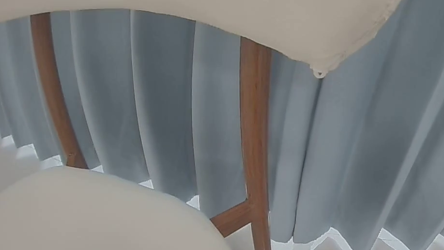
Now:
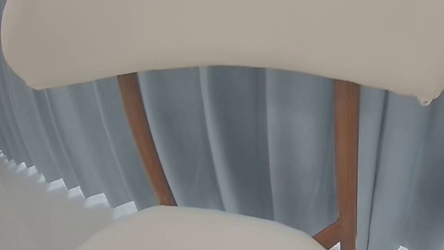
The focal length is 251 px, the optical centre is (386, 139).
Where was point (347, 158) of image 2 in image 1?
[254, 132]
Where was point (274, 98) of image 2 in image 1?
[201, 53]
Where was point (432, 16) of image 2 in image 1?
out of view
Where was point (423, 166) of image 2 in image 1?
[360, 148]
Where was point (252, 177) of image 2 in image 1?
[178, 139]
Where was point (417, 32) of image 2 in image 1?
out of view
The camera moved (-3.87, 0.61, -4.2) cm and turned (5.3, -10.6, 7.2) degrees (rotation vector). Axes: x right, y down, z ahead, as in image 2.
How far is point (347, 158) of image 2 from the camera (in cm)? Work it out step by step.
In image 1: (254, 132)
Lens distortion: too large to triangulate
Depth by eye ≈ 28.9 cm
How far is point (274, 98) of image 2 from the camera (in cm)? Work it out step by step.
In image 1: (201, 53)
Lens distortion: too large to triangulate
Depth by eye ≈ 45.3 cm
